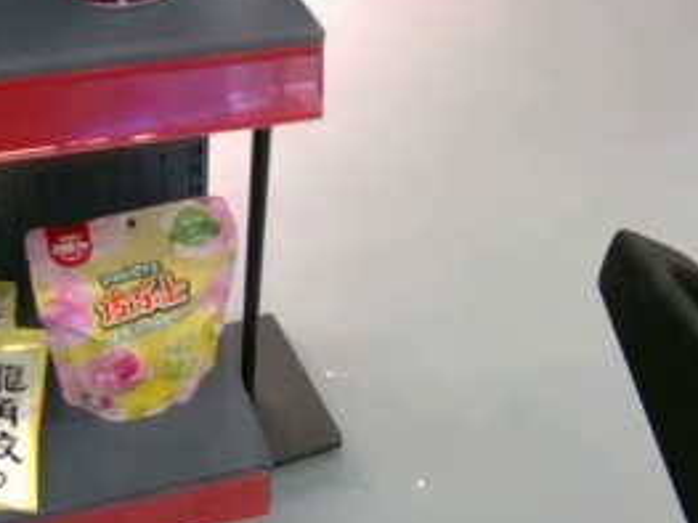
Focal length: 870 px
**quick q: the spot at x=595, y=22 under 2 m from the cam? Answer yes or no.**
no

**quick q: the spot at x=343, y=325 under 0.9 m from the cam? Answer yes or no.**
no

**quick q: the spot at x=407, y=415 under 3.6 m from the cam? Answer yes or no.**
yes

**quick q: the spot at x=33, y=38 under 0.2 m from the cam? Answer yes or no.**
no

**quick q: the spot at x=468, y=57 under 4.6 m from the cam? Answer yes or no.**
yes

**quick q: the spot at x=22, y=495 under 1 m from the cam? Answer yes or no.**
yes

